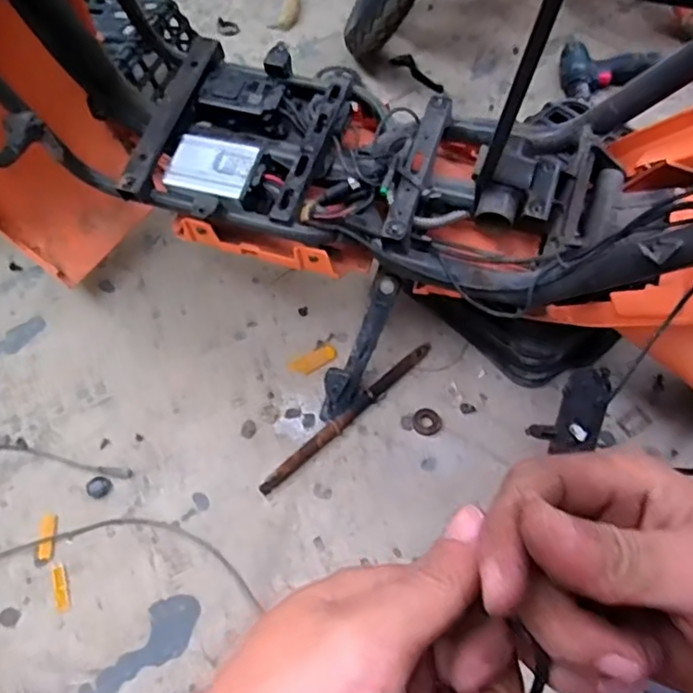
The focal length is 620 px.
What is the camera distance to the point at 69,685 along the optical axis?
0.588 metres

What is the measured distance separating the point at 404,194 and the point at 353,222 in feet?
0.195

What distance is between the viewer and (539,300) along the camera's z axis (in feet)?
1.877

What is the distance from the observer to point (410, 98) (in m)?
1.131

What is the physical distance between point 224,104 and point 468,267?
344mm

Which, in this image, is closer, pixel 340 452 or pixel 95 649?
pixel 95 649

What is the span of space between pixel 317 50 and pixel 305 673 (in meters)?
1.221

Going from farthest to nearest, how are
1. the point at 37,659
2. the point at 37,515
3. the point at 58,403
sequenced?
1. the point at 58,403
2. the point at 37,515
3. the point at 37,659

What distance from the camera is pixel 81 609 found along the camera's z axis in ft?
2.059

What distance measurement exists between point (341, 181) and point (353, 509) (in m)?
0.364

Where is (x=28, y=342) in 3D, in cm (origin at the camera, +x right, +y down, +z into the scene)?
(-41.3, -0.5, 80.2)

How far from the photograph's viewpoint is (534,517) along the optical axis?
0.555ft

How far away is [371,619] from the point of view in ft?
0.537

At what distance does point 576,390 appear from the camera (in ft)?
2.097

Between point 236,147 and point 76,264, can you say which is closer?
point 236,147

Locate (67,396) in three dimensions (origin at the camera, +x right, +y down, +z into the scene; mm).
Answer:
(-343, 61, 760)

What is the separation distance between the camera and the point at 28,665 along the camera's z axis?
0.594 m

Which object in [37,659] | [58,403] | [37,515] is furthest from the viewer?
[58,403]

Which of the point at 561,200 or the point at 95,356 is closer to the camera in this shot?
the point at 561,200

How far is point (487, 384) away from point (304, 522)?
11.64 inches

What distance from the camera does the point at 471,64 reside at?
118.6 cm

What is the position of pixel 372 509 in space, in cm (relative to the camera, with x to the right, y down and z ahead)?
(3.0, 18.5, 70.3)

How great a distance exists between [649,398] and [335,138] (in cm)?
52.2
